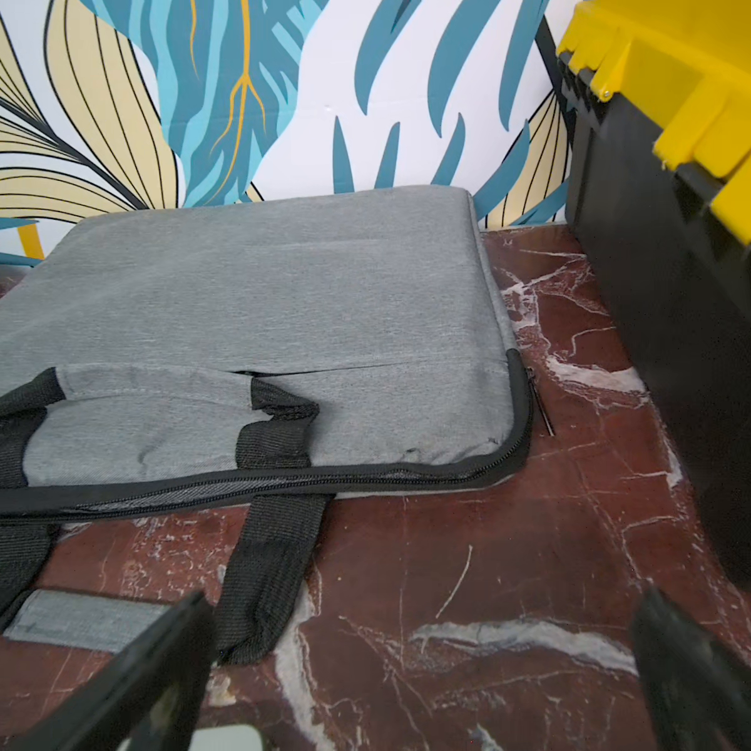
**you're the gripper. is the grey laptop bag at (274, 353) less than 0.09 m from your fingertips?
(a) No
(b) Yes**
a

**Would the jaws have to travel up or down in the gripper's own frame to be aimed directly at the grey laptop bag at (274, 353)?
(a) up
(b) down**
b

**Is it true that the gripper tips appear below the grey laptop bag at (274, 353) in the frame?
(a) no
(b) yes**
b

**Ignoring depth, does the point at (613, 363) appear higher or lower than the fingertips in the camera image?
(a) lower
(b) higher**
b

